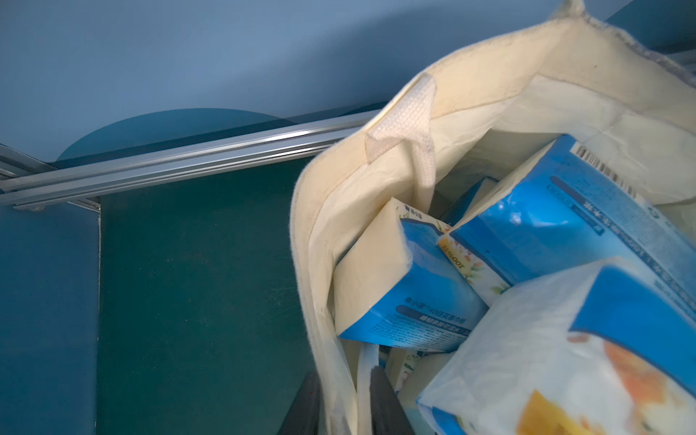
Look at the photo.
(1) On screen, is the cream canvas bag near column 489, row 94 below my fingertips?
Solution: no
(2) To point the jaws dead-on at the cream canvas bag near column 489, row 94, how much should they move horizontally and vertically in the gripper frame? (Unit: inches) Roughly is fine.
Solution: right: 3 inches, then up: 3 inches
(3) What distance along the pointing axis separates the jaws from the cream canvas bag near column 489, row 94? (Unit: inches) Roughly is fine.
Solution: around 3 inches
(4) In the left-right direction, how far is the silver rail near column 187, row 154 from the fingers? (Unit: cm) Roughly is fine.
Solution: left: 23 centimeters
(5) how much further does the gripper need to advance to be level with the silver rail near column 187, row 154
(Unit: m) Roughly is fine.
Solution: around 0.30 meters
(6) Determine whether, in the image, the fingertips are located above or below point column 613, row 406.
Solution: above
